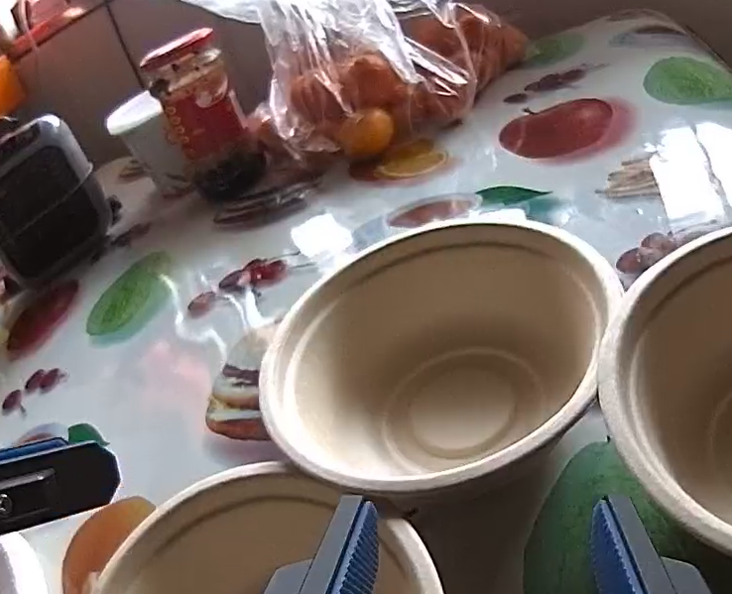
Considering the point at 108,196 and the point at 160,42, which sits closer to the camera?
the point at 108,196

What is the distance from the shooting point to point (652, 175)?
0.314 m

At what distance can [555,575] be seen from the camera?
17.5 centimetres

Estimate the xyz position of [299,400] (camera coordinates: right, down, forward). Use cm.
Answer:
(-2.5, 3.7, 22.3)

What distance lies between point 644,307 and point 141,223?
46.9 centimetres

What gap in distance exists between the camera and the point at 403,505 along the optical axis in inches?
6.69

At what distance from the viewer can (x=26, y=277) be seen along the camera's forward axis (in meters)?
0.506

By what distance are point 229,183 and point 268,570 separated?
36.2 centimetres

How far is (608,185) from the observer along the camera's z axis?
32.5 centimetres

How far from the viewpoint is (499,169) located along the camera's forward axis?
0.383 metres

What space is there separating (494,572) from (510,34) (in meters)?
0.458

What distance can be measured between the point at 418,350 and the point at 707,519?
154 mm

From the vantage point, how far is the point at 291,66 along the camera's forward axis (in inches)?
18.32

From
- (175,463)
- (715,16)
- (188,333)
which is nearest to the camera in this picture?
(175,463)

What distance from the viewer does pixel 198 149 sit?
1.559 feet

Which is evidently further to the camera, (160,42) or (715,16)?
(160,42)

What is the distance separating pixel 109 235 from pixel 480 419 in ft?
1.466

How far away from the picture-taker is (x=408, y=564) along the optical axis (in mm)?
151

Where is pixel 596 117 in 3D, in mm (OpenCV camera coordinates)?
(155, -128, 389)

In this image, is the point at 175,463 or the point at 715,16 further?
the point at 715,16

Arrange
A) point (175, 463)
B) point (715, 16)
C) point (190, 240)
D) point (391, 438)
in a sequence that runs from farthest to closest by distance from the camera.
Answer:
point (715, 16) > point (190, 240) > point (175, 463) > point (391, 438)

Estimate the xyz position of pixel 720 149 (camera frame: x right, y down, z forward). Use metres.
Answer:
(0.201, -0.091, 0.304)

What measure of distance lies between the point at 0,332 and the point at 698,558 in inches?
21.97
